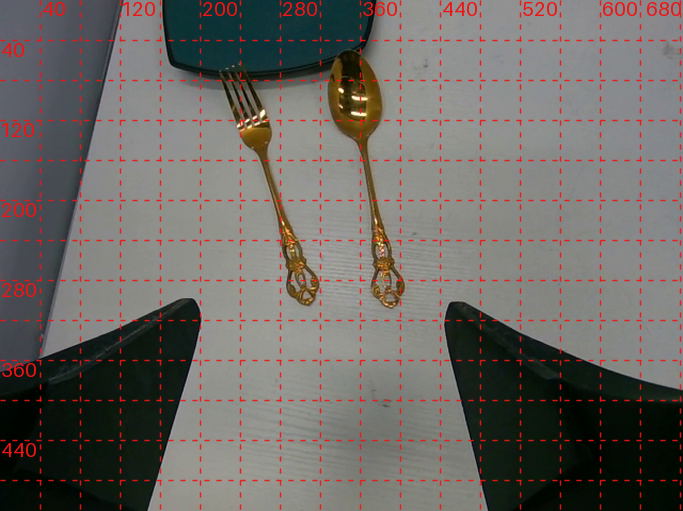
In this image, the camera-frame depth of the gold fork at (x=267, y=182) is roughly 343 mm.
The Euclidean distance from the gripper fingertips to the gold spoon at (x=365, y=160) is 213 mm.
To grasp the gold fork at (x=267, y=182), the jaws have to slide left.
